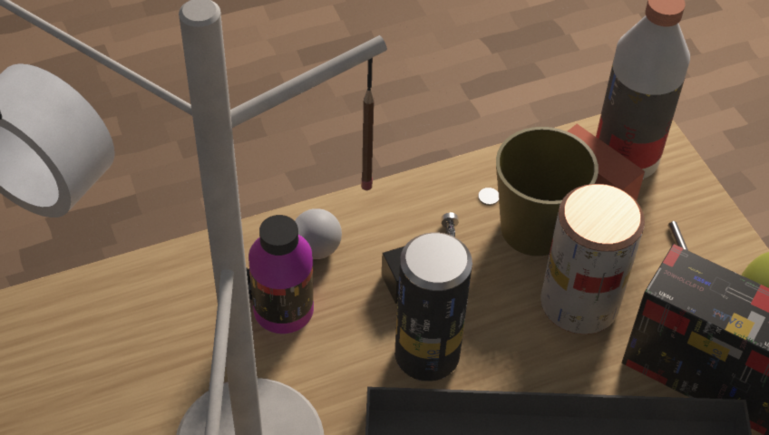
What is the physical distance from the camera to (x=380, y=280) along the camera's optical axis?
1081 millimetres

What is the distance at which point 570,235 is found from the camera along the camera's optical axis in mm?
966

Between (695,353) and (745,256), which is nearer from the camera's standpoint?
(695,353)

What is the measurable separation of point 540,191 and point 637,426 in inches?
9.22

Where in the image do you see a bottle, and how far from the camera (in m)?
(281, 276), 0.986 m

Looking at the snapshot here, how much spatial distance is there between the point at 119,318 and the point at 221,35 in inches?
18.43

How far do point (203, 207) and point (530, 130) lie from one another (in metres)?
1.073

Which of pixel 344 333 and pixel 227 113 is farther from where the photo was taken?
pixel 344 333

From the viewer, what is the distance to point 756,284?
96.3 cm

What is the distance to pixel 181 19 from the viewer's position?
2.050 feet

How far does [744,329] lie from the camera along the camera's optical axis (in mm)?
937

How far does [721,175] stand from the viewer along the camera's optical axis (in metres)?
2.136

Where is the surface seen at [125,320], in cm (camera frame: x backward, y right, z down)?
(-104.9, -21.4, 8.5)

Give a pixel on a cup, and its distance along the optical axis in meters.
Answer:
(540, 177), 1.113 meters

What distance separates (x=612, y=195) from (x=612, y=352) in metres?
0.139

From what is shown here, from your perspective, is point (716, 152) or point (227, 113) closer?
point (227, 113)

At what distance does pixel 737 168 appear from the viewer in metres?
2.147

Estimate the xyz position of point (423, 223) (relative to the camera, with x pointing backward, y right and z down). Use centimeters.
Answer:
(-112.1, 3.5, 0.5)

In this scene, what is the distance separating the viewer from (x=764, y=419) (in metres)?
0.983
